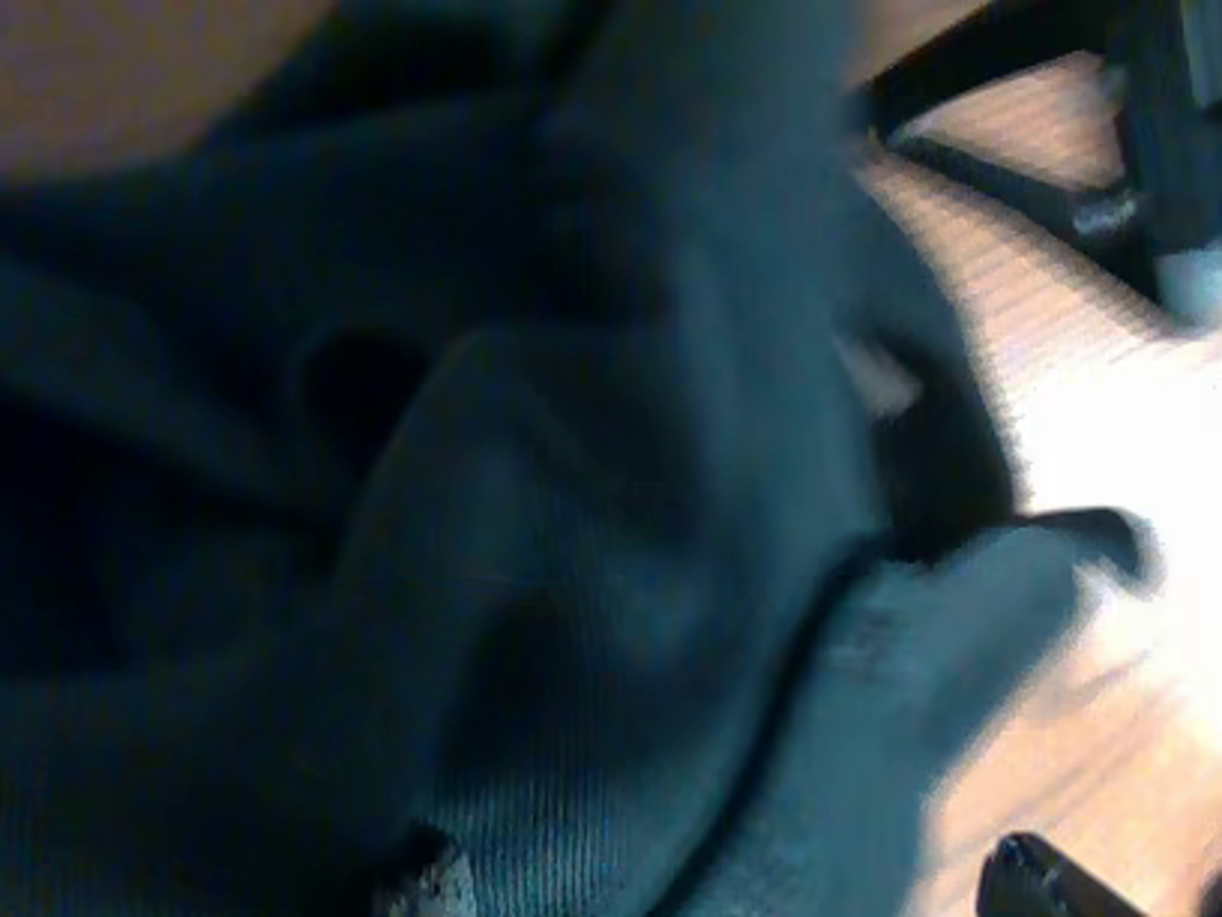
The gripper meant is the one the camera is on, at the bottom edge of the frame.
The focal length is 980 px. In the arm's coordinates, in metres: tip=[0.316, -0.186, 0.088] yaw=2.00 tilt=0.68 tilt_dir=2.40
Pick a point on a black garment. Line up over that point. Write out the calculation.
Black garment: at (345, 507)
Going straight down, the gripper lands at: (391, 633)
Gap right in the image ≈ -0.008 m
Gap up in the image ≈ 0.025 m
Image right, in the arm's axes = (cos(yaw), sin(yaw)) = (cos(2.00), sin(2.00)) = (-0.416, 0.909)
Image up, in the arm's axes = (-sin(yaw), cos(yaw)) = (-0.909, -0.416)
Move = gap right * image right + gap up * image up = -0.008 * (-0.416, 0.909) + 0.025 * (-0.909, -0.416) = (-0.019, -0.018) m
Goal = tip + move = (0.316, -0.186) + (-0.019, -0.018) = (0.297, -0.204) m
Distance to move = sqrt((-0.019)^2 + (-0.018)^2) = 0.026 m
Lined up already (within 0.02 m)? 0.026 >= 0.02, so no
